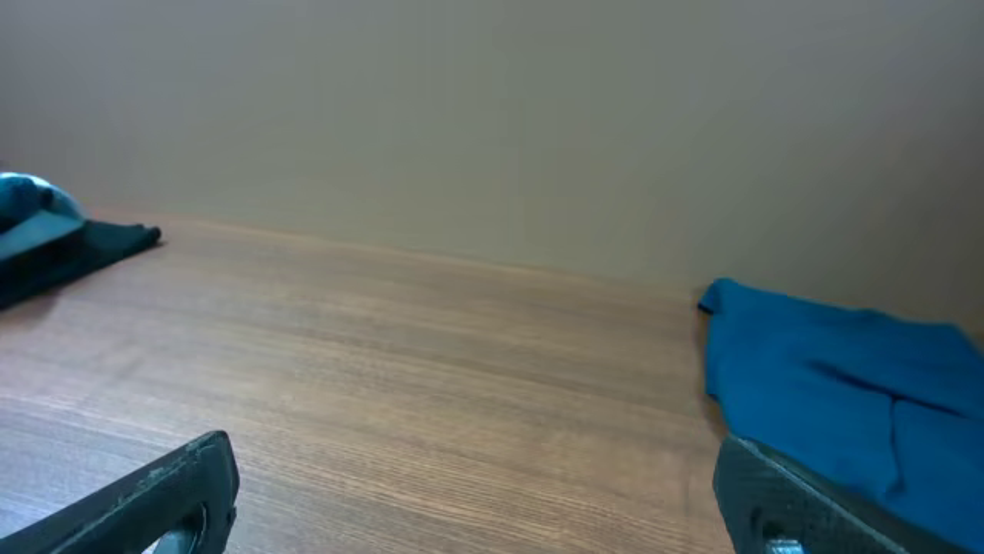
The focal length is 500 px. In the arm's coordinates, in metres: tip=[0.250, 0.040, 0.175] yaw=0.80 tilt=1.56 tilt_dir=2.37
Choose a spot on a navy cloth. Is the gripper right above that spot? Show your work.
Navy cloth: at (849, 385)
Spot straight below the gripper: below the image
Offset right in the image ~ 0.308 m
Offset up in the image ~ 0.260 m
Image right, in the arm's axes = (cos(yaw), sin(yaw)) = (cos(0.80), sin(0.80)) = (0.697, 0.717)
Image up, in the arm's axes = (-sin(yaw), cos(yaw)) = (-0.717, 0.697)
Move = offset right * image right + offset up * image up = 0.308 * (0.697, 0.717) + 0.260 * (-0.717, 0.697) = (0.028, 0.402) m
Target = tip + move = (0.250, 0.040) + (0.028, 0.402) = (0.278, 0.442) m
Distance to move = sqrt(0.028**2 + 0.402**2) = 0.403 m
Lined up (within 0.02 m)? 0.403 >= 0.02, so no
